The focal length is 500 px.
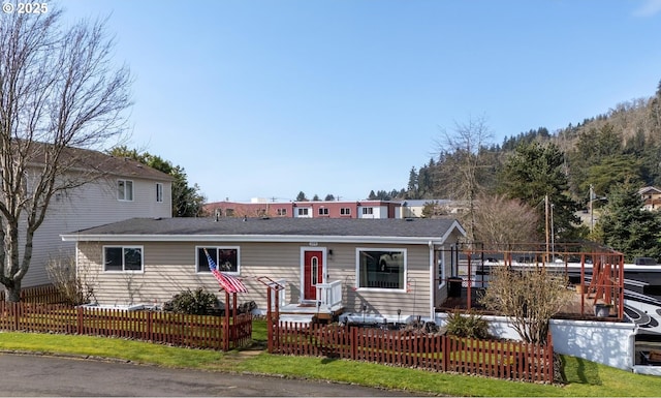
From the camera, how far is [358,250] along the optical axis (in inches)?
659

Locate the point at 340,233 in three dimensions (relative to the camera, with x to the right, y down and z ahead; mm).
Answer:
(336, 1167, 17000)

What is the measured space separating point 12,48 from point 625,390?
1958cm

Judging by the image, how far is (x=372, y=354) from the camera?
12.1 meters

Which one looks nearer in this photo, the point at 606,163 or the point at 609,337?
the point at 609,337

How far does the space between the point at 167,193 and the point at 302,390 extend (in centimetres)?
2514

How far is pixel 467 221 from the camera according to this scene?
38000mm

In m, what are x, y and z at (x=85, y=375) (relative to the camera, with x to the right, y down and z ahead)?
(-5.38, 3.87, 10.89)

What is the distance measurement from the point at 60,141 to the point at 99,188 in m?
9.56

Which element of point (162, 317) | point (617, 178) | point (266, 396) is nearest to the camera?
point (266, 396)

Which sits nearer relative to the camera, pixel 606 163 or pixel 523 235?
pixel 523 235

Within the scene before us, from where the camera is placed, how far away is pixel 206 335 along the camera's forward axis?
13.2 metres

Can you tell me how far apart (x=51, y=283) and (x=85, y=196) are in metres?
4.64

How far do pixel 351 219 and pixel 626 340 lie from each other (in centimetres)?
1020

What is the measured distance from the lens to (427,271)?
16031 mm

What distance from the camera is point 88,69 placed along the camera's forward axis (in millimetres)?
17438

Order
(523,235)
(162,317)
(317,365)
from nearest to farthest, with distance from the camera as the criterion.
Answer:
(317,365), (162,317), (523,235)

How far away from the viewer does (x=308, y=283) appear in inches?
682

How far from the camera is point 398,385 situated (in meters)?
10.5

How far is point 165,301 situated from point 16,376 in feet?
24.7

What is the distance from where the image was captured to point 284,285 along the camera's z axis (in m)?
17.3

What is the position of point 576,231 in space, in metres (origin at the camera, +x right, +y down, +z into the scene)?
(22.72, 2.95, 45.81)
